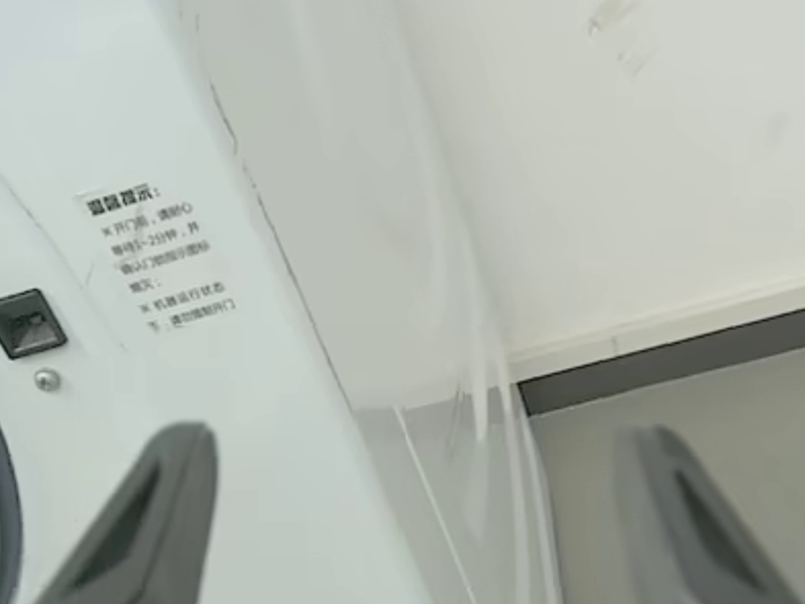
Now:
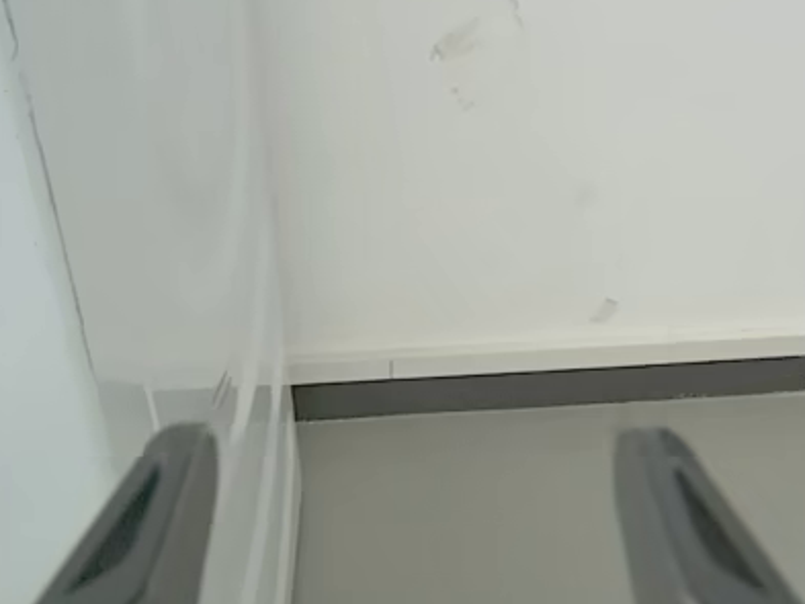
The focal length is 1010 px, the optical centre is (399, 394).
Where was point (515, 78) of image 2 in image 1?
[681, 30]
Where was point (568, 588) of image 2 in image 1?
out of view
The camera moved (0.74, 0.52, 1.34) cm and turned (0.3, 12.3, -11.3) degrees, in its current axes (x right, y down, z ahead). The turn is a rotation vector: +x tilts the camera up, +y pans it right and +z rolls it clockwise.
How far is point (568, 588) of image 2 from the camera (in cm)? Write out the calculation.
Match in image 1: out of view, so can't triangulate
Depth by eye ~ 80.8 cm
